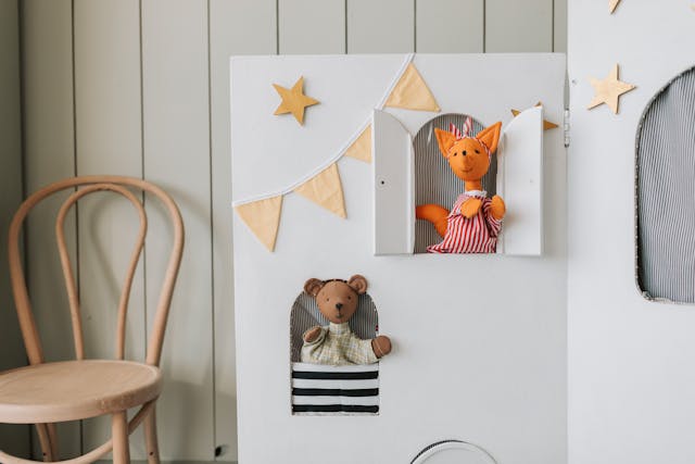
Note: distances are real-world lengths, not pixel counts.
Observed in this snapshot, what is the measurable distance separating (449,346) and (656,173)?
50 cm

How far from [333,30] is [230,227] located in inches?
23.3

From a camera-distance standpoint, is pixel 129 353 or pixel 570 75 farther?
pixel 129 353

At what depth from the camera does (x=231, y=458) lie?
59.4 inches

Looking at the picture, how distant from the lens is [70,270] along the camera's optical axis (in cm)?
138

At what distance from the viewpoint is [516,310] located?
3.63ft

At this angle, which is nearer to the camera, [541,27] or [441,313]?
[441,313]

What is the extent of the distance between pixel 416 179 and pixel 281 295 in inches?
14.4

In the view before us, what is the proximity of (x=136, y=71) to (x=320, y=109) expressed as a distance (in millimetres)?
663

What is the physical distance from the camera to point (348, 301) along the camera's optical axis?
1.08 meters

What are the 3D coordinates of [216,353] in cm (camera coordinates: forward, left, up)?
(149, 36, -33)

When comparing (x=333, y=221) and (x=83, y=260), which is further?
(x=83, y=260)

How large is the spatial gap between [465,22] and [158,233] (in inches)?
39.2

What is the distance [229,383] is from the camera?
1499 mm

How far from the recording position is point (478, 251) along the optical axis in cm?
107

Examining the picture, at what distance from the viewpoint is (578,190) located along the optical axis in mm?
1080

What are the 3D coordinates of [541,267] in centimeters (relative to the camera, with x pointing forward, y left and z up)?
(110, -39, -7)

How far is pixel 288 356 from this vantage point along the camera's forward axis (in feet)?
3.69

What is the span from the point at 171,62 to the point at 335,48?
44 cm

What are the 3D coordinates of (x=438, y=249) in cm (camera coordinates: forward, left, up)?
(109, -18, -3)

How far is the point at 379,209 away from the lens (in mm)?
1063
